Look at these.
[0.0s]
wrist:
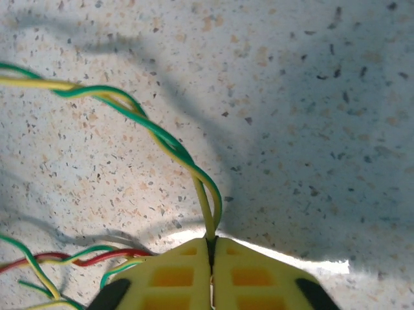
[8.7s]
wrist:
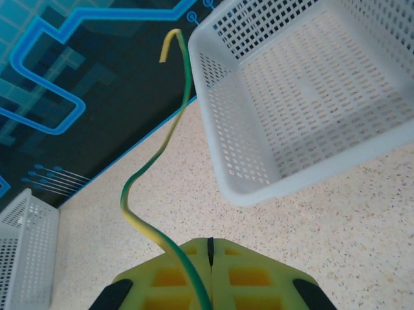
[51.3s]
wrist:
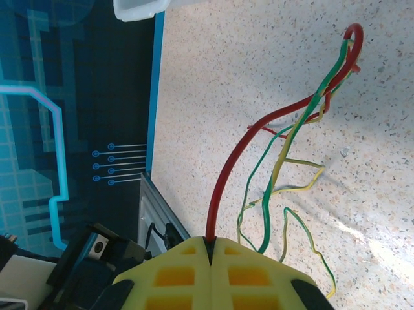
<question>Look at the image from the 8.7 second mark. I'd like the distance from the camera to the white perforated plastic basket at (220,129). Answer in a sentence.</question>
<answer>The white perforated plastic basket at (220,129) sits 0.345 metres from the camera.</answer>
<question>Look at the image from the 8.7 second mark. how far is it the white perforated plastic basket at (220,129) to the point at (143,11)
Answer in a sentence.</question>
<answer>As the crow flies, the white perforated plastic basket at (220,129) to the point at (143,11) is 0.247 metres.</answer>
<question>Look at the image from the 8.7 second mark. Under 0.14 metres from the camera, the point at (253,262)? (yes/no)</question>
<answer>Yes</answer>
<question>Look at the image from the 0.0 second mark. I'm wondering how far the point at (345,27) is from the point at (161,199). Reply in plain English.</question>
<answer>Straight-line distance, the point at (161,199) to the point at (345,27): 0.089 metres.</answer>
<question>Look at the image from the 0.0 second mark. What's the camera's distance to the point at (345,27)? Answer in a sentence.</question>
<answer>The camera sees the point at (345,27) at a depth of 0.068 metres.</answer>
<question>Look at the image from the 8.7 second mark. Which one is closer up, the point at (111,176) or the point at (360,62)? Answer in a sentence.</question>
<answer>Comparing the point at (111,176) and the point at (360,62), the smaller distance from the camera belongs to the point at (360,62).</answer>
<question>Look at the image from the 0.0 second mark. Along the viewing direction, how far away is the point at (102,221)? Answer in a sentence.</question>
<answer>The point at (102,221) is at a depth of 0.128 metres.</answer>
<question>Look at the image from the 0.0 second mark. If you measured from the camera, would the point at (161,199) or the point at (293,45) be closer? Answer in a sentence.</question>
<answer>Of the point at (161,199) and the point at (293,45), the lower depth value goes to the point at (293,45).</answer>
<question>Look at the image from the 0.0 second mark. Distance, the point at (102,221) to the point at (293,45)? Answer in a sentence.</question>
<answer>The real-world distance between the point at (102,221) and the point at (293,45) is approximately 0.116 metres.</answer>
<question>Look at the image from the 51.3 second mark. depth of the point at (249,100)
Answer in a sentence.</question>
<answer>From where the picture was taken, the point at (249,100) is about 0.324 metres away.</answer>
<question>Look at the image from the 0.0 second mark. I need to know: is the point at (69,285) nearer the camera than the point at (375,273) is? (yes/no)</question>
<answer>No</answer>
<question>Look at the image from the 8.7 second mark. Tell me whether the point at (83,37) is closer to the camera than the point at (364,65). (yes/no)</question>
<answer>No</answer>
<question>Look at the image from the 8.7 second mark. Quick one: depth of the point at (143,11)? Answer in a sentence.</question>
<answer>Relative to the camera, the point at (143,11) sits at a depth of 0.414 metres.</answer>
